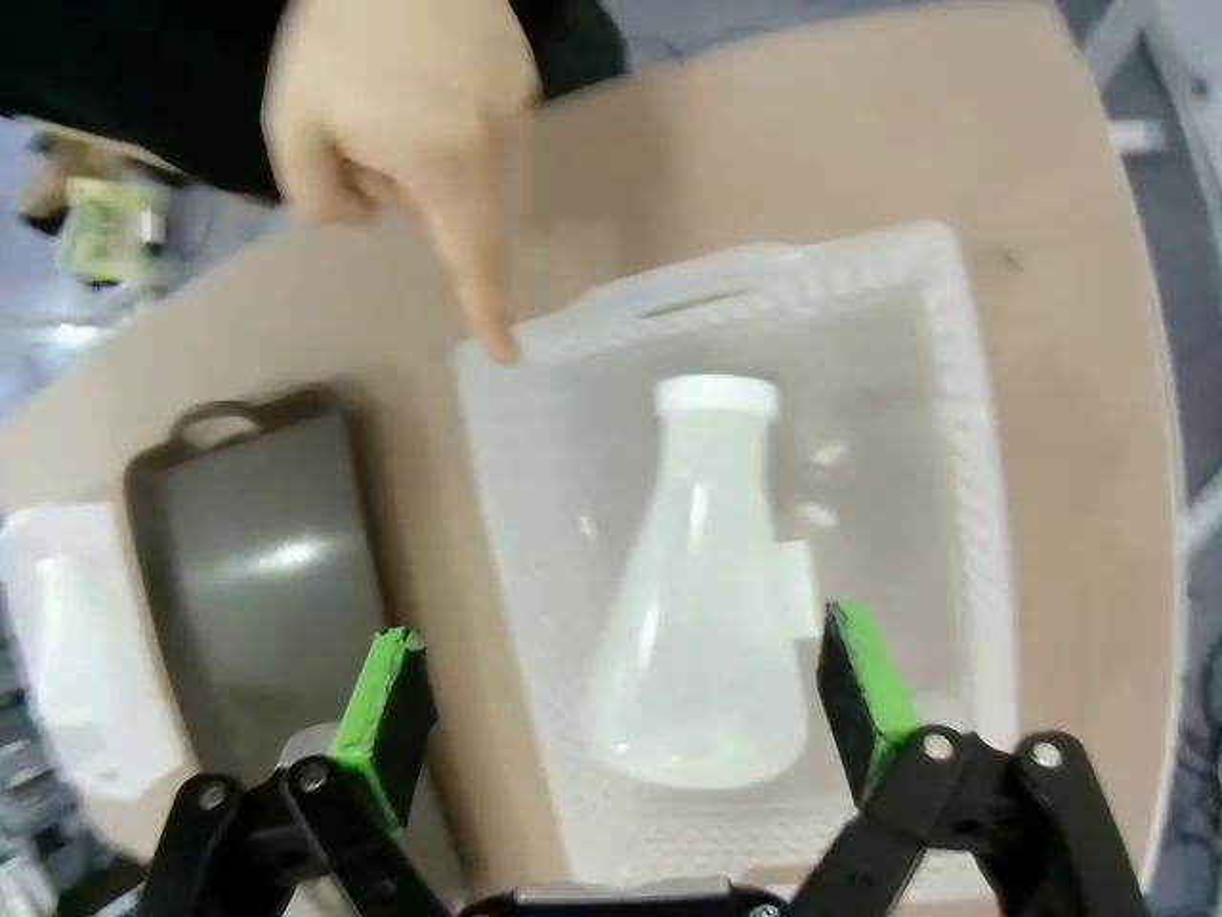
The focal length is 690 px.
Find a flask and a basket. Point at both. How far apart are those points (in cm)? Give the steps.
Flask: pixel (701, 612), depth ~ 27.3 cm
Basket: pixel (888, 516), depth ~ 31.1 cm
Gap in the image plane ~ 10.2 cm
Depth gap = 31.1 - 27.3 = 3.8 cm
Distance = sqrt(gap in the image plane**2 + depth gap**2) = sqrt(10.2**2 + 3.8**2) = 10.9 cm
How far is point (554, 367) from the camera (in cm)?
35.8
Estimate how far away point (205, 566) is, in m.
0.485
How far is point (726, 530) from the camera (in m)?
0.278
